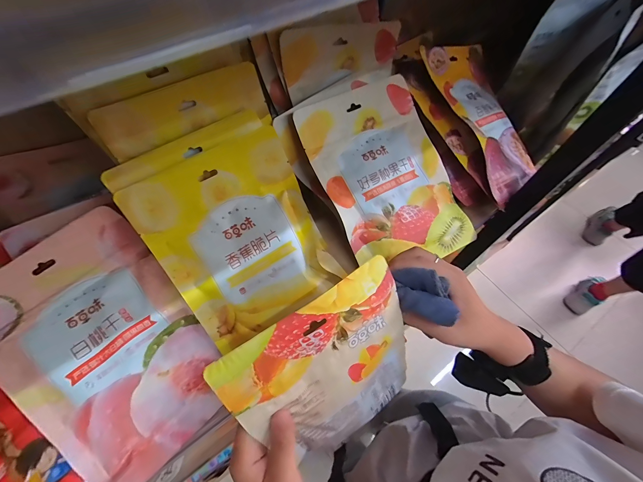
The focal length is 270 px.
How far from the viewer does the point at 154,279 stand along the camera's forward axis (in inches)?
11.78

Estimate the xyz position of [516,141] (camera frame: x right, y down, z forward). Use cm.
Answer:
(29.8, -15.3, 41.8)

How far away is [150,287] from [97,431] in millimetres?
134

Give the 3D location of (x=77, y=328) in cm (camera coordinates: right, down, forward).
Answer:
(-24.1, 8.7, 27.0)

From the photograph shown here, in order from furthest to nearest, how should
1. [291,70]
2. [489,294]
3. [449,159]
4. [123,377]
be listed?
[489,294] > [449,159] > [291,70] > [123,377]

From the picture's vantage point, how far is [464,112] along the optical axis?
0.386 metres

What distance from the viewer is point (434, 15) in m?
0.614

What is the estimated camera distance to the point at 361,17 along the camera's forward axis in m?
0.381

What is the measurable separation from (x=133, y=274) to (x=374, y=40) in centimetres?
42.6

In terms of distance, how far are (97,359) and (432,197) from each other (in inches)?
16.28

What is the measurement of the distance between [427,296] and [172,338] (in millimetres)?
264

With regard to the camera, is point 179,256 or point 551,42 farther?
point 551,42

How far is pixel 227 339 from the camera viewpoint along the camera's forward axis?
298mm

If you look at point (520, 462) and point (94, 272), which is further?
point (94, 272)

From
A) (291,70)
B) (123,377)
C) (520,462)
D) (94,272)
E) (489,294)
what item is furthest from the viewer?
(489,294)

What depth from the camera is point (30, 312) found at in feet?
0.882

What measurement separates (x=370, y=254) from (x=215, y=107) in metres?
0.255

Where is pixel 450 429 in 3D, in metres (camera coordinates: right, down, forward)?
(0.179, 0.261, 0.378)

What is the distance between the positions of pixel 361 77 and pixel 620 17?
312 mm

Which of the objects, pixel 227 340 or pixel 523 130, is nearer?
pixel 227 340

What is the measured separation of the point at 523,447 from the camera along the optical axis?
0.236 m

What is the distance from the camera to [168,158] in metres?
0.285

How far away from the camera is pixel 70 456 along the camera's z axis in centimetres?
24.5
